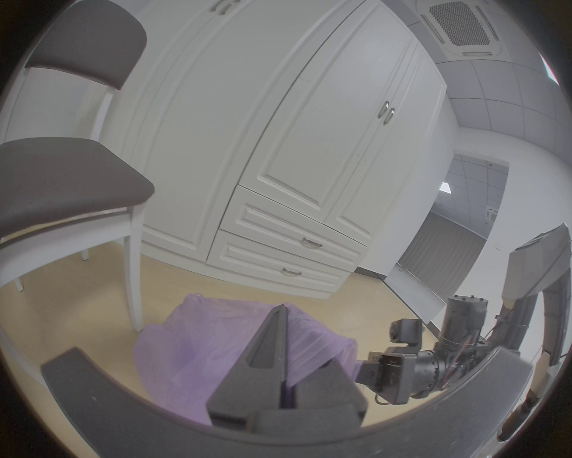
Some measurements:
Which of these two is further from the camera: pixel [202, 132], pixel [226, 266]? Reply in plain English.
pixel [226, 266]

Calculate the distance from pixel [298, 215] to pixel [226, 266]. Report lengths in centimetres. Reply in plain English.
Somewhere around 38.6cm.

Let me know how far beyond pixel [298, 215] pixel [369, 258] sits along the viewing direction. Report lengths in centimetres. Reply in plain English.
It's 113.9cm deeper.

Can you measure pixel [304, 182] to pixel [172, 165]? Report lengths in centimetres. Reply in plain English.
About 47.9cm.

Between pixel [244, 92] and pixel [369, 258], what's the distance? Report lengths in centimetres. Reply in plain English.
Approximately 198.0cm.

